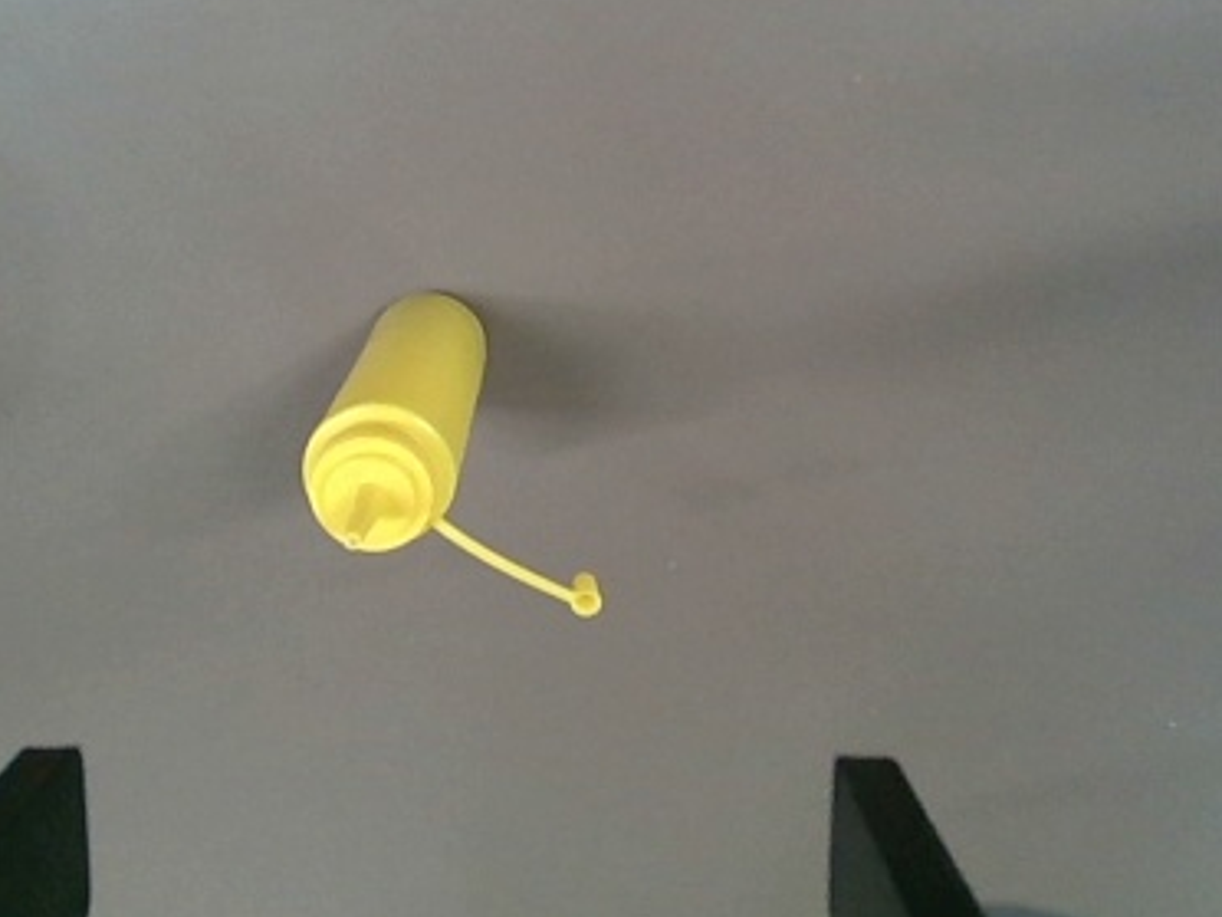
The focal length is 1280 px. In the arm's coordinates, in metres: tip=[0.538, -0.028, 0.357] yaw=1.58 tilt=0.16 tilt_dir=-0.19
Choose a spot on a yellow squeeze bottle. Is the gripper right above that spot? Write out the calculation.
Yellow squeeze bottle: pixel (389, 445)
Spot straight below the gripper: (544, 228)
Gap right in the image ≈ -0.044 m
Gap up in the image ≈ -0.041 m
Image right, in the arm's axes = (cos(yaw), sin(yaw)) = (cos(1.58), sin(1.58)) = (-0.009, 1.000)
Image up, in the arm's axes = (-sin(yaw), cos(yaw)) = (-1.000, -0.009)
Move = gap right × image right + gap up × image up = -0.044 × (-0.009, 1.000) + (-0.041) × (-1.000, -0.009) = (0.041, -0.044) m
Target = tip + move = (0.538, -0.028) + (0.041, -0.044) = (0.579, -0.072) m
Length of the move = √(0.041² + (-0.044)²) = 0.060 m
Lined up (within 0.02 m)? 0.060 ≥ 0.02, so no
